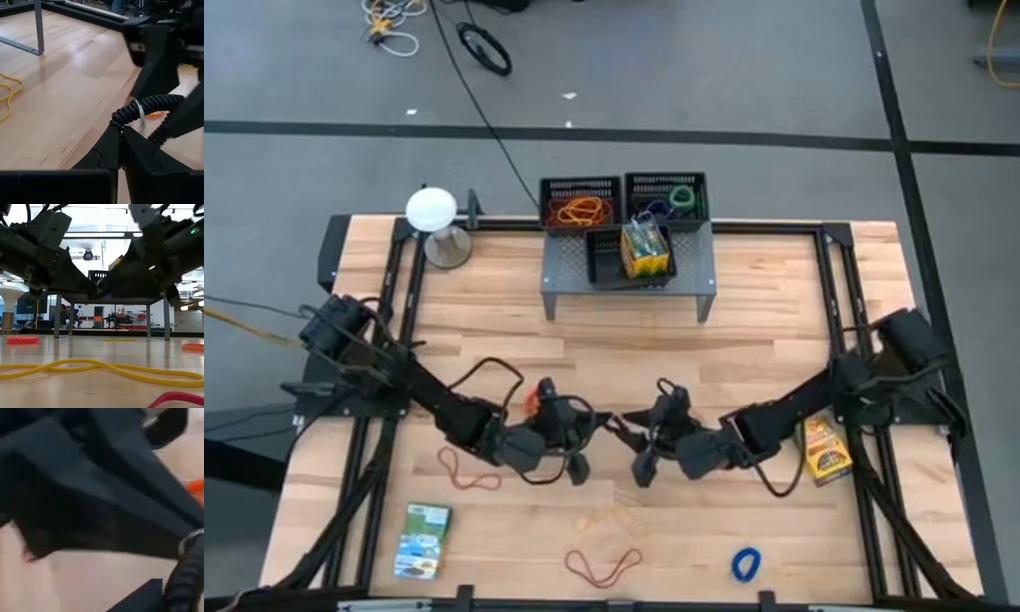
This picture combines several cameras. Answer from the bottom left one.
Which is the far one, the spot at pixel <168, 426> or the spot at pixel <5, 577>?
The spot at pixel <5, 577>
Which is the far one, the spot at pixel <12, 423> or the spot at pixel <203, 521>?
The spot at pixel <12, 423>
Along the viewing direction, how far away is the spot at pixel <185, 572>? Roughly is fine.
Around 94 mm
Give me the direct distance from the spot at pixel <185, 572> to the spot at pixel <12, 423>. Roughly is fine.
Around 93 mm
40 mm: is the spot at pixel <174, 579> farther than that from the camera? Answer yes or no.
Yes
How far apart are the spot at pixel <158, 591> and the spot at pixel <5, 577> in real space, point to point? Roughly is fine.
Around 266 mm
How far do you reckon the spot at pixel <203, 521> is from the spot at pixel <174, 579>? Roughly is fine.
Around 32 mm
